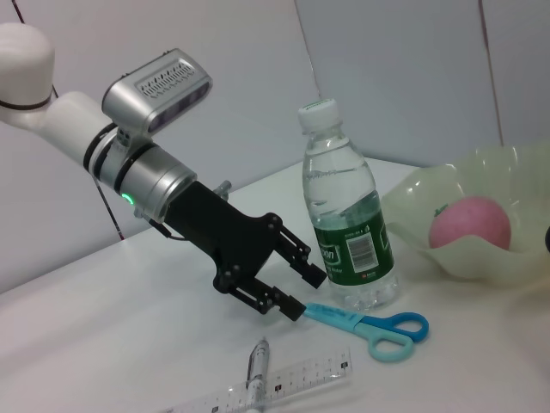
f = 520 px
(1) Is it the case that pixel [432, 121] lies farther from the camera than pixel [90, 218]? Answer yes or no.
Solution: No
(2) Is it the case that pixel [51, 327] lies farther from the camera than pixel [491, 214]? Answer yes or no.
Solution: Yes
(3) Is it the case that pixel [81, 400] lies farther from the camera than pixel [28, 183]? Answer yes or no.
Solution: No
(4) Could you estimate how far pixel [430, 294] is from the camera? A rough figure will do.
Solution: Approx. 444 millimetres
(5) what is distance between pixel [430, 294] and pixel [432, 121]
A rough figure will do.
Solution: Approx. 292 millimetres
